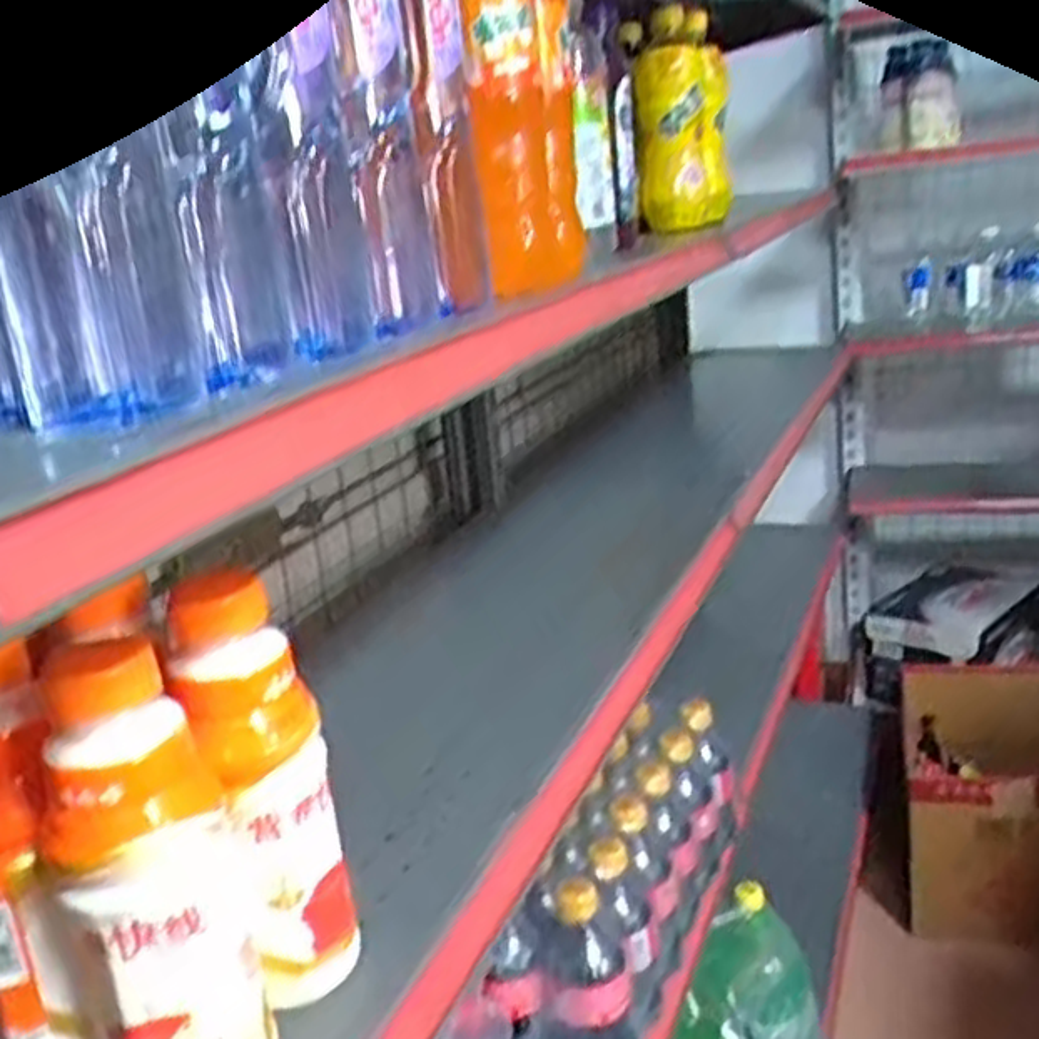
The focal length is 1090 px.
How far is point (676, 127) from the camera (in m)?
1.078
